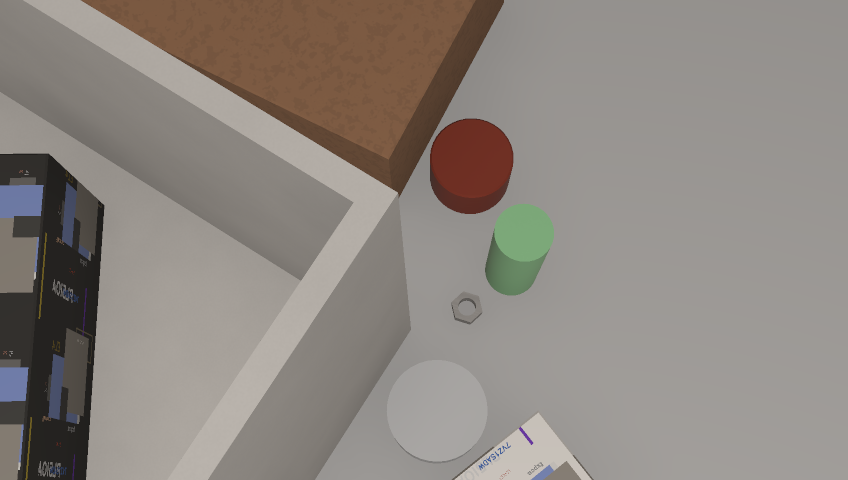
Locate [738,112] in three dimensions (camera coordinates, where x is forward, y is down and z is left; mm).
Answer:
(515, -62, -153)

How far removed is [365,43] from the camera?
0.45 metres

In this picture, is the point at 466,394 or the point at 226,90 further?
the point at 466,394

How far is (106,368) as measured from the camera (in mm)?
482

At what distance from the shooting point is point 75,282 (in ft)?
1.50

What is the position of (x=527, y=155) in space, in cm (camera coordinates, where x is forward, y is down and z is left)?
(51.0, -4.1, -5.0)

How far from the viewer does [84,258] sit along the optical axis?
1.542ft

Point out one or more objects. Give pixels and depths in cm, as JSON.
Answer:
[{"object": "cylinder", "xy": [470, 165], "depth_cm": 47.8}]

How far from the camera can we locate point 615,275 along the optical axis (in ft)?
1.62

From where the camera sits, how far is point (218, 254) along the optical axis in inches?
19.49

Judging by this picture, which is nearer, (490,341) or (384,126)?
(384,126)

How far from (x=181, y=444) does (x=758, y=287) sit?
27.4 cm

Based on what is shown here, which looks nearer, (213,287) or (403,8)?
(403,8)

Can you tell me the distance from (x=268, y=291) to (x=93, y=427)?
0.10m

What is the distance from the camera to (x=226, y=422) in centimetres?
26.2

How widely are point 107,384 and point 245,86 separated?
0.499 ft

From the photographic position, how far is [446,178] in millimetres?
477

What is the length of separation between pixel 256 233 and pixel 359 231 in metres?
0.17
